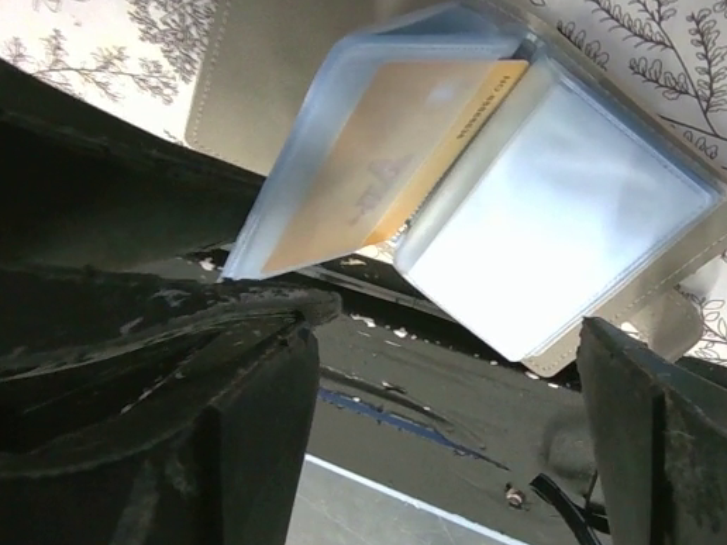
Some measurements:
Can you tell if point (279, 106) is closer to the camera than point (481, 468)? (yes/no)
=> Yes
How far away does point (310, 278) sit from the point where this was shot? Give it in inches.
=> About 10.6 inches
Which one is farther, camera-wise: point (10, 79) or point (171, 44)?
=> Point (171, 44)
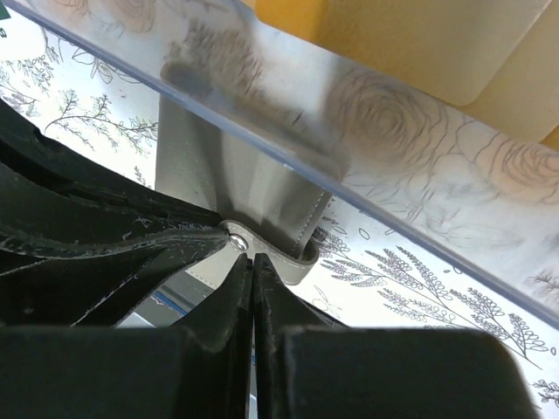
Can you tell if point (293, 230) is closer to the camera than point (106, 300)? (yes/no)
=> No
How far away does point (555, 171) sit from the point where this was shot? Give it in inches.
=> About 4.1 inches
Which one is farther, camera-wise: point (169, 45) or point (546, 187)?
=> Point (169, 45)
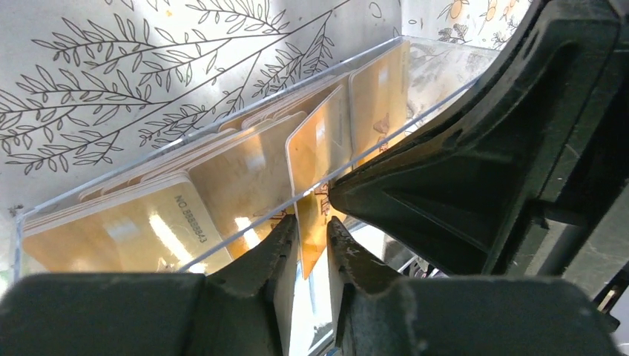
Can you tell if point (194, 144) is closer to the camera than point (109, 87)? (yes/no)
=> No
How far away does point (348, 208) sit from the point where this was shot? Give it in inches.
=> About 6.2 inches
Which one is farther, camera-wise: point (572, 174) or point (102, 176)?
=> Point (102, 176)
